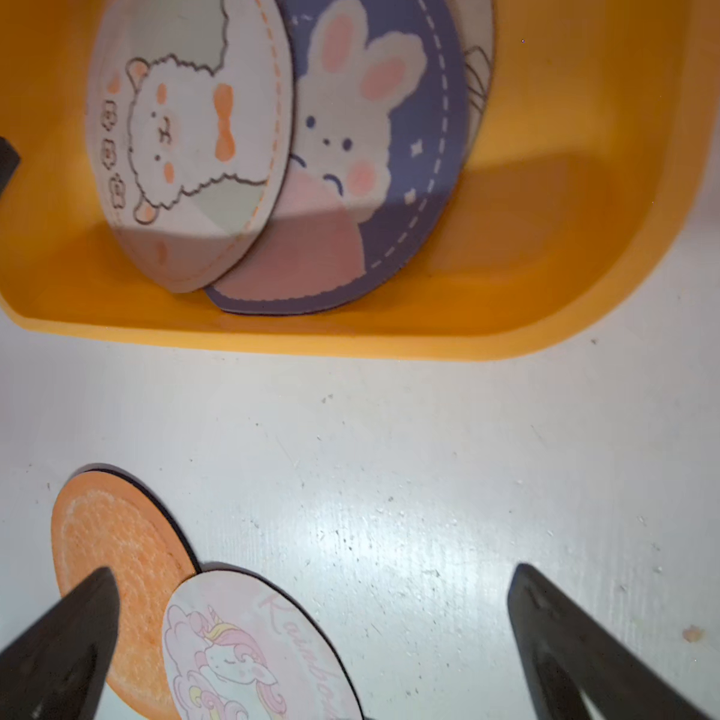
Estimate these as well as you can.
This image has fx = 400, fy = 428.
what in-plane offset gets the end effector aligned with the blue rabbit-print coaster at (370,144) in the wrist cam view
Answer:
Right: 2.2 cm, up: 8.8 cm.
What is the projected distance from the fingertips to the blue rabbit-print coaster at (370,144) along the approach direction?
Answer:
Roughly 16.1 cm.
